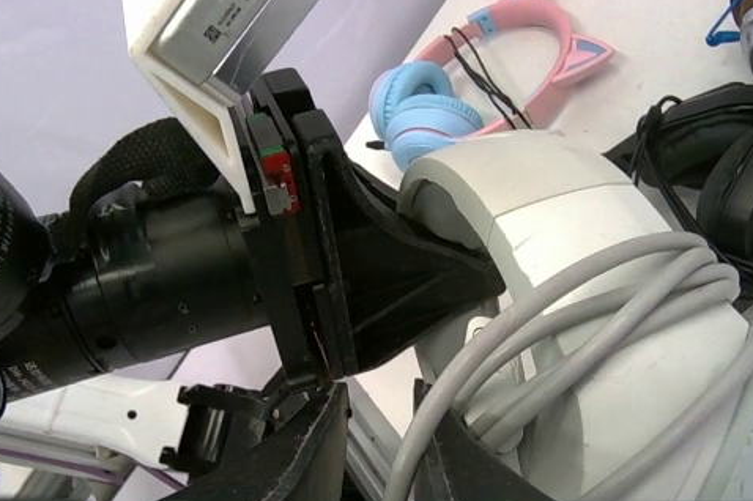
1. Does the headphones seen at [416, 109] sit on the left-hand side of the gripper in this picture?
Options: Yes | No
No
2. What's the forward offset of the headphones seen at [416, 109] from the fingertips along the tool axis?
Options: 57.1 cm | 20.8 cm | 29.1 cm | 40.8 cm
40.8 cm
